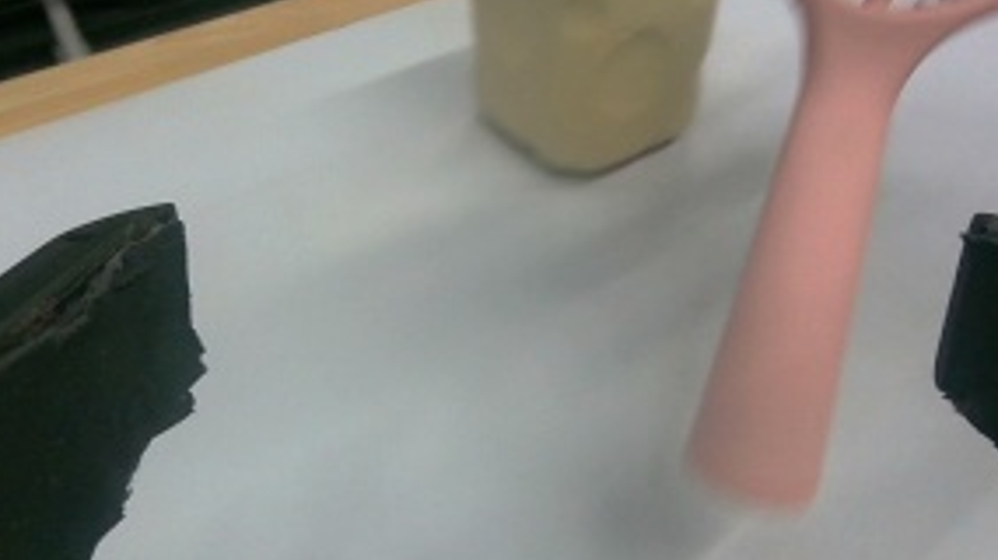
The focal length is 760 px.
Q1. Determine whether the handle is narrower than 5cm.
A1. yes

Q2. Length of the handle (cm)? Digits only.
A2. 9.2

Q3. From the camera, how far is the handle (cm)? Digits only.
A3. 15.7

